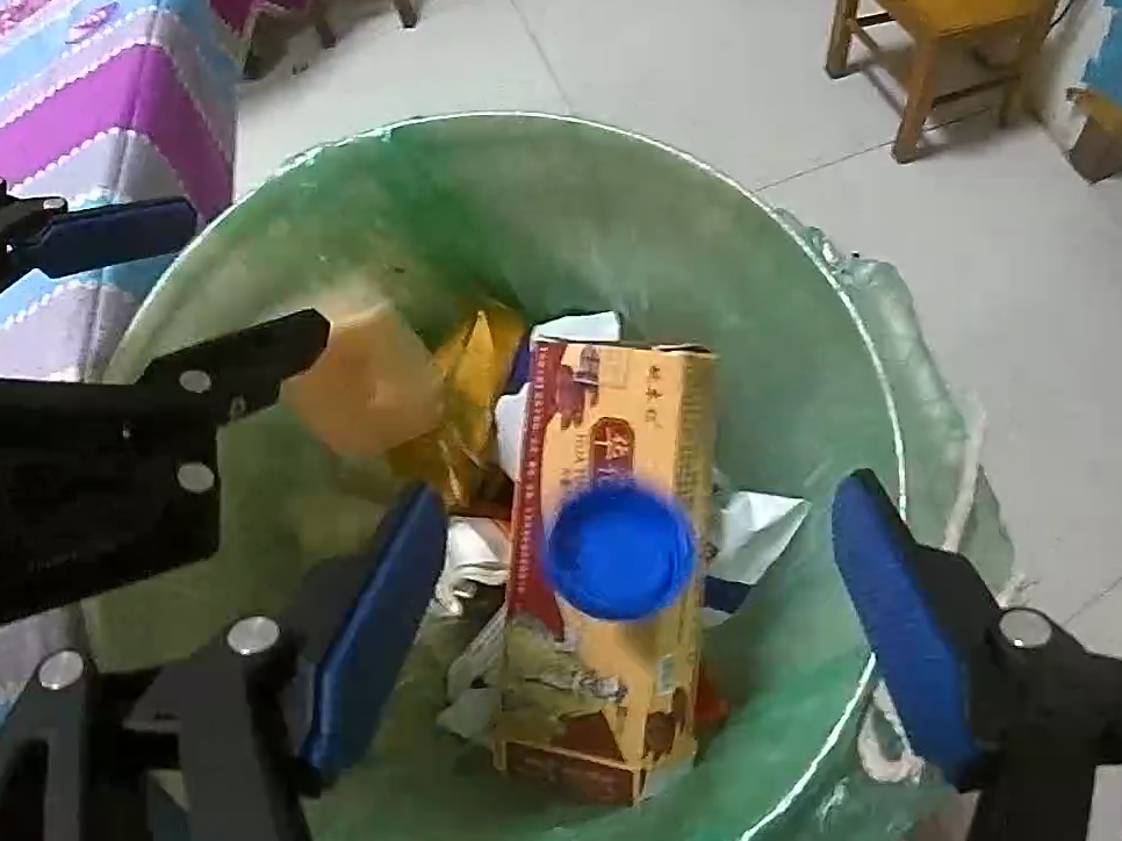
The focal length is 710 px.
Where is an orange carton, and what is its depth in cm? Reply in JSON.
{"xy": [594, 719], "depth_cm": 19.5}
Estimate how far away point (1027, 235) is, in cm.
97.6
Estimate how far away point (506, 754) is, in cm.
20.2
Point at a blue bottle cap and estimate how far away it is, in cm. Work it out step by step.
Position in the image: (620, 541)
Opposite edges: (553, 521), (687, 584)
Apparent span = sqrt((687 - 553)^2 + (584 - 521)^2) = 148 px
Physical span: about 3.8 cm
Depth = focal length * physical span / apparent span = 710 * 3.8 / 148 = 18.2 cm
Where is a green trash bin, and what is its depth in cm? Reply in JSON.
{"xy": [549, 216], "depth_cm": 24.0}
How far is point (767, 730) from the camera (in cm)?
16.4
